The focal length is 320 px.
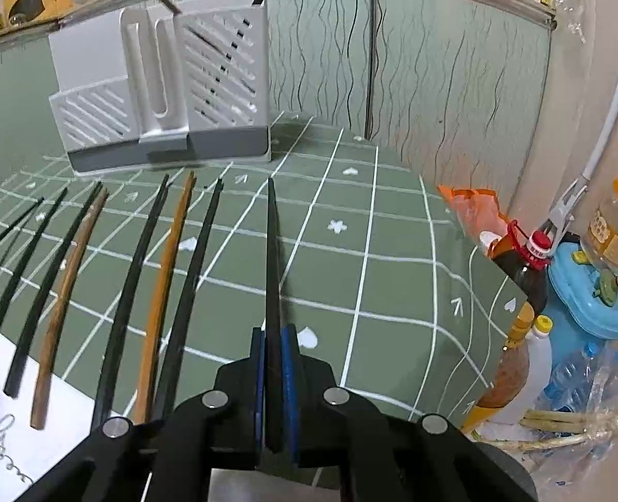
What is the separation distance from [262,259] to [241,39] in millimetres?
197

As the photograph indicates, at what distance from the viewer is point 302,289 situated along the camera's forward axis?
7.54 inches

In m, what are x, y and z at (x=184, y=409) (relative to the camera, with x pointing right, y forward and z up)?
(-0.031, 0.069, -0.041)

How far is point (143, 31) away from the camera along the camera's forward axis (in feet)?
0.693

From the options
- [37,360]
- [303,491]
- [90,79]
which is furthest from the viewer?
[90,79]

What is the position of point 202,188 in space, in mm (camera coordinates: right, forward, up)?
(-97, 276, 58)

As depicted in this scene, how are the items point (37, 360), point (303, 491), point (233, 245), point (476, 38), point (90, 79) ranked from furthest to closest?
point (476, 38), point (90, 79), point (233, 245), point (37, 360), point (303, 491)

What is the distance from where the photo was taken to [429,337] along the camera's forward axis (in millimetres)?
170

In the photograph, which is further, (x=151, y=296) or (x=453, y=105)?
(x=453, y=105)

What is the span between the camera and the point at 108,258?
20.0cm

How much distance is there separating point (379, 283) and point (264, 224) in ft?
0.316

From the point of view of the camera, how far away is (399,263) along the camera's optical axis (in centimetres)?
21.0

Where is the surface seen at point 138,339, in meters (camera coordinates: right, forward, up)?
(-0.094, 0.155, -0.050)

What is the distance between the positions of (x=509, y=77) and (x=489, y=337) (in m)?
0.648

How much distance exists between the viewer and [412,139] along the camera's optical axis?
69.9 centimetres

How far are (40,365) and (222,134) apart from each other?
0.259m

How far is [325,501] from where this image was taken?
0.103 meters

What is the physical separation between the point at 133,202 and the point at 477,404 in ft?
1.593

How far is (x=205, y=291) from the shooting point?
185 millimetres

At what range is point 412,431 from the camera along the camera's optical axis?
0.071 m

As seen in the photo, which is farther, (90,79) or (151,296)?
(90,79)

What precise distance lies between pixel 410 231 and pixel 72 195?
33.4 centimetres
